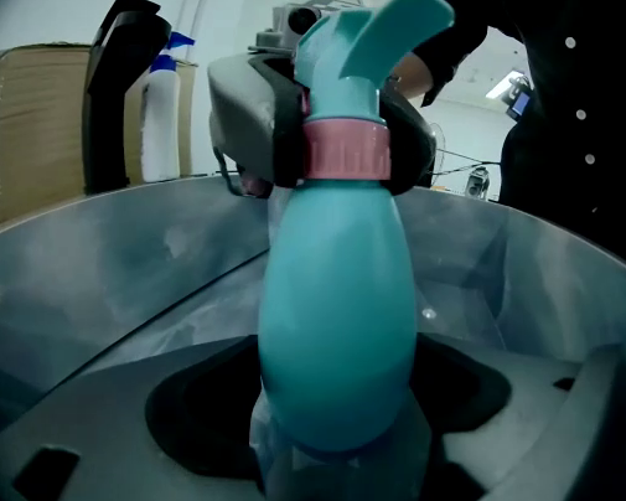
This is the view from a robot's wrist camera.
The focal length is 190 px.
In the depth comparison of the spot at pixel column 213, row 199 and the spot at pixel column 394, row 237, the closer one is the spot at pixel column 394, row 237.
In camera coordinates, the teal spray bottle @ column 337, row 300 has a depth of 53 millimeters.
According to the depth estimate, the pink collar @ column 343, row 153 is 51 millimeters from the camera.
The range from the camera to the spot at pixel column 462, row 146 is 2262 millimeters.
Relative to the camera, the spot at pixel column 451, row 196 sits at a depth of 188 millimeters.
